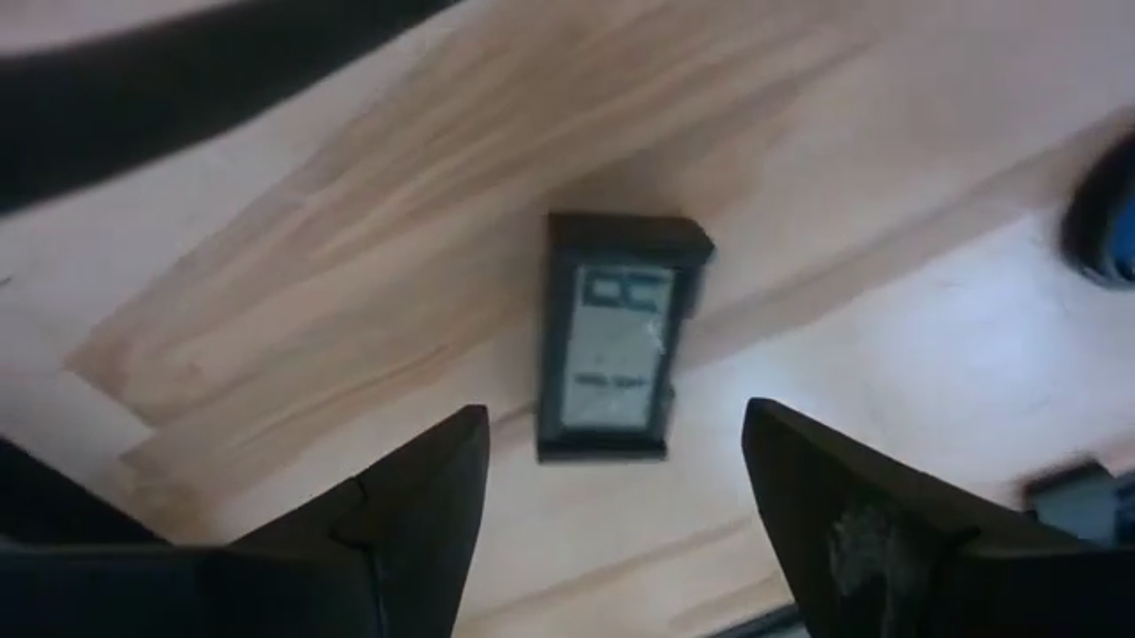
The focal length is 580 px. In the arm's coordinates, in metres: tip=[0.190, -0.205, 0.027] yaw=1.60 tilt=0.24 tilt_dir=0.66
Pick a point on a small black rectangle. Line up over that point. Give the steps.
Small black rectangle: at (610, 337)
Spot straight below the gripper: (598, 346)
Error right in the picture ≈ 0.003 m
Error up in the picture ≈ 0.002 m
Picture right, in the arm's axes = (cos(yaw), sin(yaw)) = (cos(1.60), sin(1.60)) = (-0.029, 1.000)
Picture up, in the arm's axes = (-sin(yaw), cos(yaw)) = (-1.000, -0.029)
Move = error right × picture right + error up × picture up = 0.003 × (-0.029, 1.000) + 0.002 × (-1.000, -0.029) = (-0.002, 0.003) m
New position = tip + move = (0.190, -0.205) + (-0.002, 0.003) = (0.188, -0.202) m
Distance to move = √((-0.002)² + 0.003²) = 0.004 m
Lined up before the move (within 0.02 m)? 0.004 < 0.02, so yes
